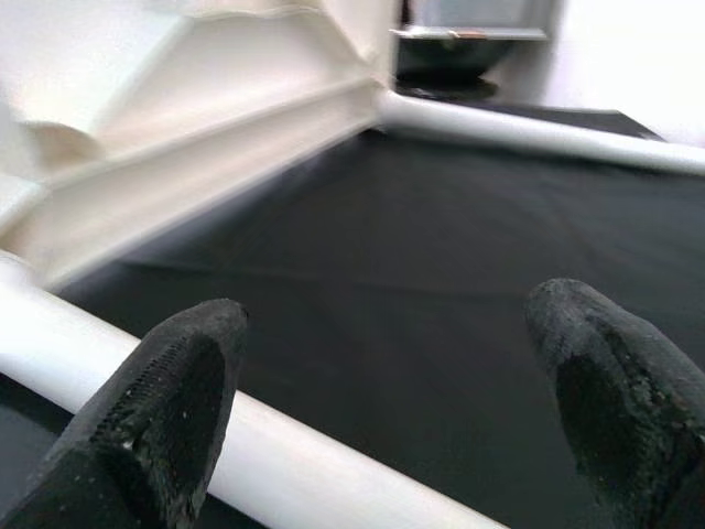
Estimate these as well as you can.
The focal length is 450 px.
The camera is separated from the surface at (x=610, y=348) by 71 millimeters.
From where the picture was taken, the leg @ (x=299, y=459) is about 172 millimeters away.
Judging by eye, the surface at (x=229, y=266) is 365 millimeters from the camera.
Seen from the camera, the surface at (x=566, y=427) lies at a depth of 84 millimeters.
In this image, the depth of the surface at (x=614, y=418) is roughly 70 millimeters.
